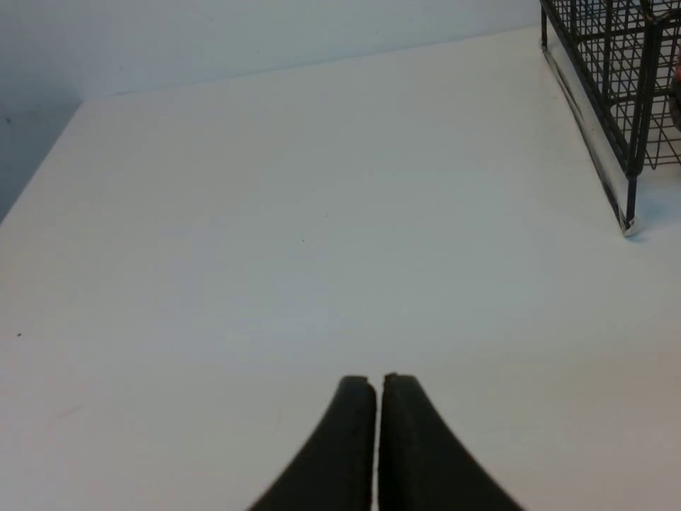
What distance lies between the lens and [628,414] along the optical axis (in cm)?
27.6

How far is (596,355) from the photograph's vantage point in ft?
0.992

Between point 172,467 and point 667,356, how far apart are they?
0.239 meters

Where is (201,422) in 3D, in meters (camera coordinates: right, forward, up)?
(-0.070, 0.326, -0.084)

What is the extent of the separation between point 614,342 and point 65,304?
32.8cm

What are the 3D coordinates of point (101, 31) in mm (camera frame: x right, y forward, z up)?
(-219, 604, 206)

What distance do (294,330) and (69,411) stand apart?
0.126 m

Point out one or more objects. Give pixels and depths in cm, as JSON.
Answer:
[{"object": "rack", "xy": [639, 106], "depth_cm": 31.0}]

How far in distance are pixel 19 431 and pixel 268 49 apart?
0.401 meters

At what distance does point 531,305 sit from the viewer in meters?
0.334

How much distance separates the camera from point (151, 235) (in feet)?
1.494

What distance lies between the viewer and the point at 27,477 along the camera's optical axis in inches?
12.66

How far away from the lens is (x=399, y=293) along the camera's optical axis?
1.190 ft

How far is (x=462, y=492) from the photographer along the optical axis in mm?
76

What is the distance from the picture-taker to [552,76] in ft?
1.652

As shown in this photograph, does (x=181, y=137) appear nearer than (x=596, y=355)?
No

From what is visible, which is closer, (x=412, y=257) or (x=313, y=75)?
(x=412, y=257)

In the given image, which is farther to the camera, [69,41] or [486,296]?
[69,41]
